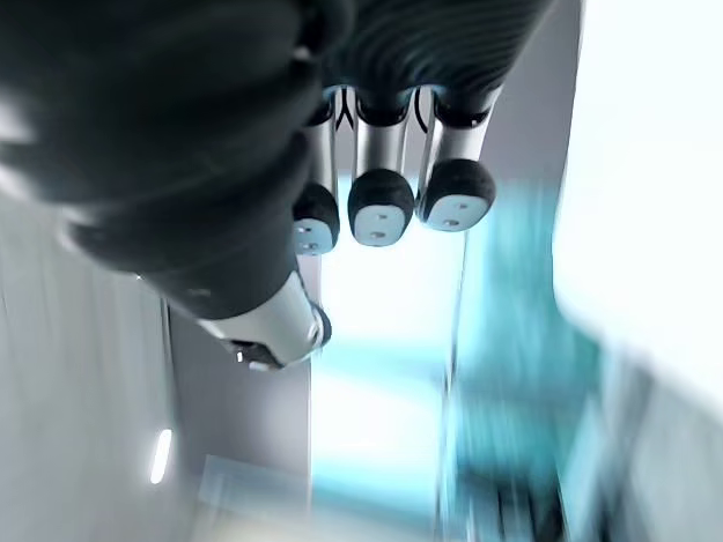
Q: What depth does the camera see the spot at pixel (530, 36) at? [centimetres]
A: 8.4 cm
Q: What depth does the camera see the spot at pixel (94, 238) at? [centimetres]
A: 6.1 cm
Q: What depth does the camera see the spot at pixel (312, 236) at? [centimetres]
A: 14.2 cm
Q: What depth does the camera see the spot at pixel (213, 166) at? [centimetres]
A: 5.6 cm
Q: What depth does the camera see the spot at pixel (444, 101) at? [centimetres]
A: 10.8 cm
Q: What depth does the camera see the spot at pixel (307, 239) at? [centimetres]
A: 14.5 cm
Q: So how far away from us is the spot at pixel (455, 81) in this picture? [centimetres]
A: 9.0 cm
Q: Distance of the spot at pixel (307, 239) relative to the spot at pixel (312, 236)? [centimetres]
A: 0.4 cm
